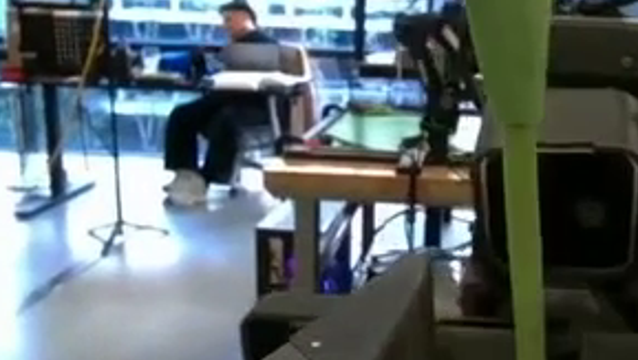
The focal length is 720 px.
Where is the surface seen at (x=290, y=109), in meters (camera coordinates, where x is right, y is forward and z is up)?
(-0.139, 4.091, 0.392)

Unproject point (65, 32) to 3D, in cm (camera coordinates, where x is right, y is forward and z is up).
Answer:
(-122.1, 386.0, 73.6)

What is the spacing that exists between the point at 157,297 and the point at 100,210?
4.276ft

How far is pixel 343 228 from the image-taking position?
7.694 ft

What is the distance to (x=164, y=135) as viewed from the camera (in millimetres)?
4448

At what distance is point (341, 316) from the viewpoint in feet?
0.276

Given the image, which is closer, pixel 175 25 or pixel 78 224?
pixel 78 224

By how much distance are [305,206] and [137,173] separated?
3112mm

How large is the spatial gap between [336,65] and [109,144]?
145.4 centimetres

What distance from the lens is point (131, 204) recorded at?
4.347 metres

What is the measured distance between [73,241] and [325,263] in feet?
6.938

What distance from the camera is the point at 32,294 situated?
10.360 feet

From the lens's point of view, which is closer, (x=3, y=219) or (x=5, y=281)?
(x=5, y=281)

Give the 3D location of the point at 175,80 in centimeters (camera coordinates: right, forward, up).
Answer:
(-72.4, 398.8, 52.4)

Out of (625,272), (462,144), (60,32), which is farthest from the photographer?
(60,32)

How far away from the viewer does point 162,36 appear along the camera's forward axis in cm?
483.5

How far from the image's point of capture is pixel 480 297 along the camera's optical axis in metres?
0.205

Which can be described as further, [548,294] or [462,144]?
[462,144]

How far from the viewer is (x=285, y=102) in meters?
4.083

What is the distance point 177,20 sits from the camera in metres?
4.807

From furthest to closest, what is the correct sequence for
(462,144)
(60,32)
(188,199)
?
(188,199) → (60,32) → (462,144)

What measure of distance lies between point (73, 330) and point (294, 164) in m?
1.459

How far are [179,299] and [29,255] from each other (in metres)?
0.930
